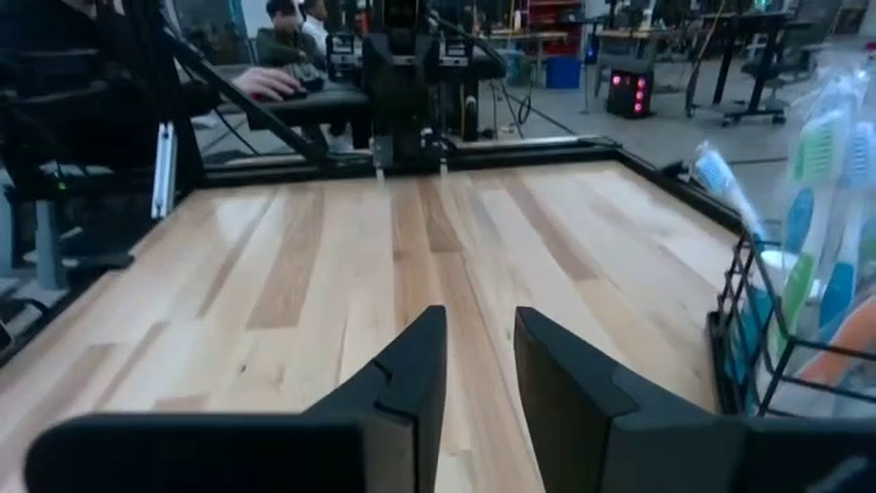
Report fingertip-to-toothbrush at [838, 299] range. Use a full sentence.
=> From the fingertips, the distance to the toothbrush at [838, 299] comes to 204 mm.
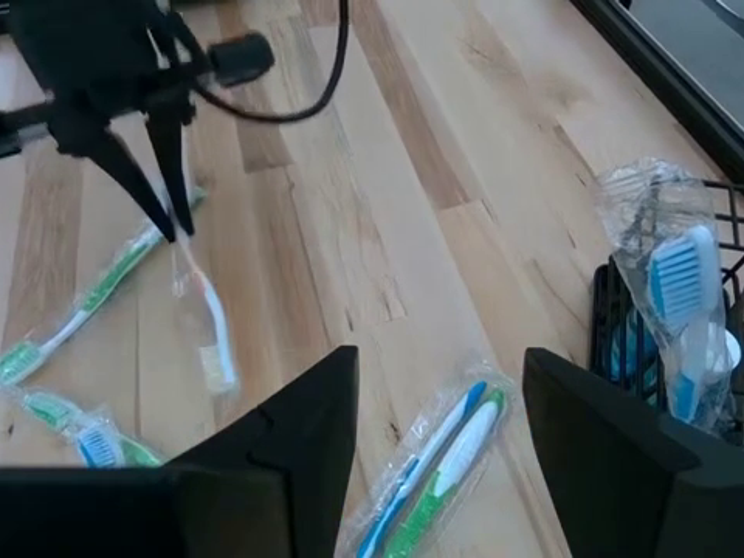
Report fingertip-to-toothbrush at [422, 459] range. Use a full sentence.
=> From the fingertips, the distance to the toothbrush at [422, 459] comes to 183 mm.
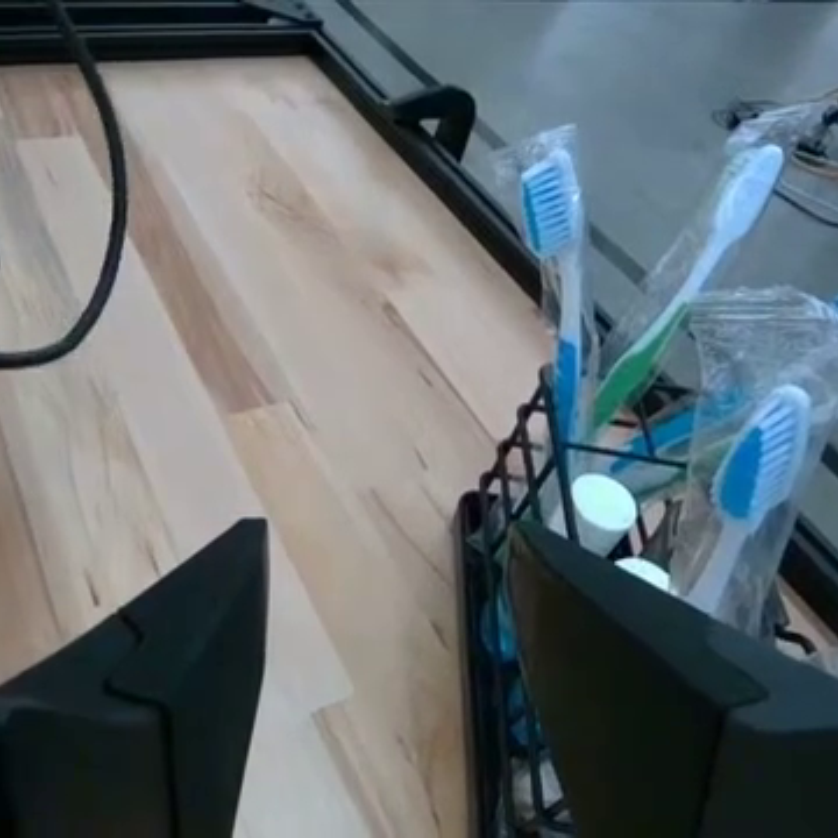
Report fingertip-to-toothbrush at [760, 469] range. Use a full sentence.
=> From the fingertips, the distance to the toothbrush at [760, 469] comes to 99 mm.
